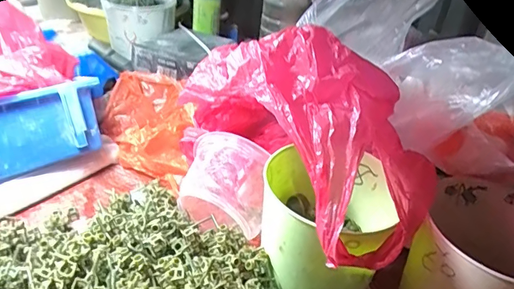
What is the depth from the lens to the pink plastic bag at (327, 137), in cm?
35.7
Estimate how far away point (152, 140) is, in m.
0.536
